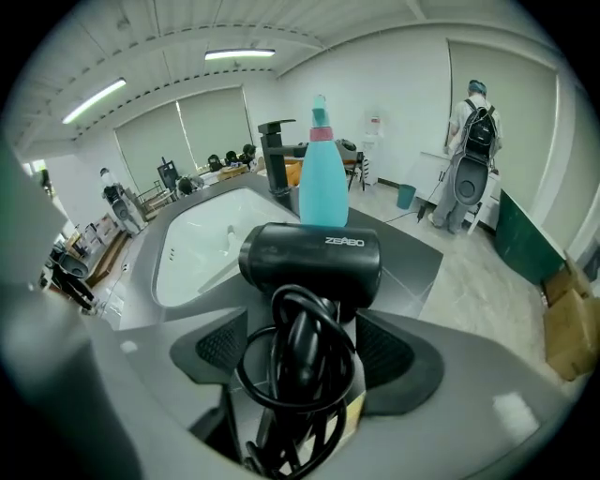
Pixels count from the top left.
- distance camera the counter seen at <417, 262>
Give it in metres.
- roughly 0.17 meters
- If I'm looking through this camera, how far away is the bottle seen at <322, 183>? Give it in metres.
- roughly 0.19 meters
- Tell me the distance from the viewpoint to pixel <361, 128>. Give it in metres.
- roughly 2.18 meters
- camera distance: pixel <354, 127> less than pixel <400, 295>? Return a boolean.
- false
